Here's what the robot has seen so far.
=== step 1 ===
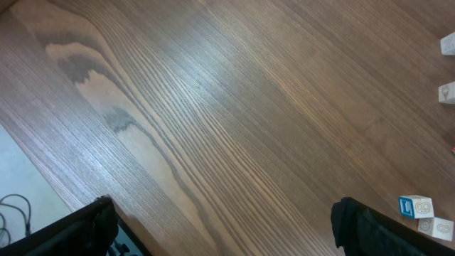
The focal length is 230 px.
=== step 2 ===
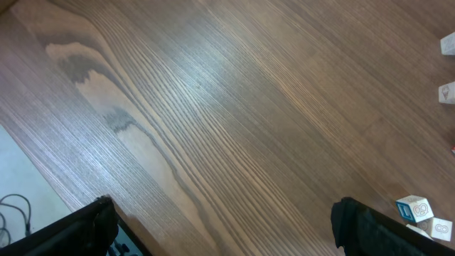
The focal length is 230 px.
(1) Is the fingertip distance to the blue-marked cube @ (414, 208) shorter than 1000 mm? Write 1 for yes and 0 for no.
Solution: 1
